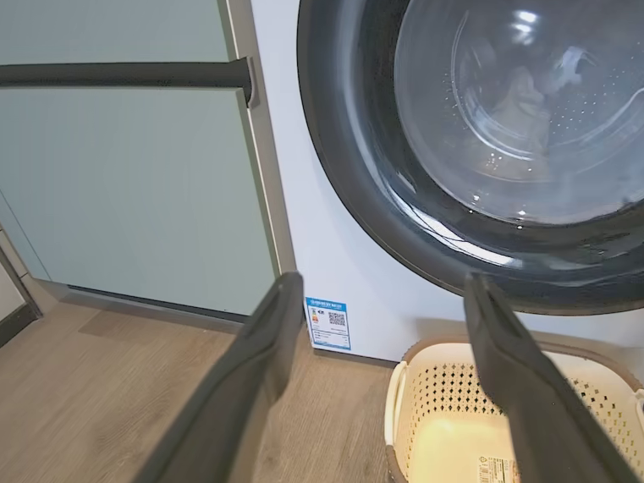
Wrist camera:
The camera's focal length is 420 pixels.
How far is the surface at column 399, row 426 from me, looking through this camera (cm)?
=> 50.7 cm
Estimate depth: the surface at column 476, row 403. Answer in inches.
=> 23.9 in
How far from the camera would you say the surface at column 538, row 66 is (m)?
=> 0.380 m
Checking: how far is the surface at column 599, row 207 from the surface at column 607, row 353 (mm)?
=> 245 mm
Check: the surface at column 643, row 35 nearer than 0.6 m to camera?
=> yes
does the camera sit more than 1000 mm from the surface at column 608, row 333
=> no
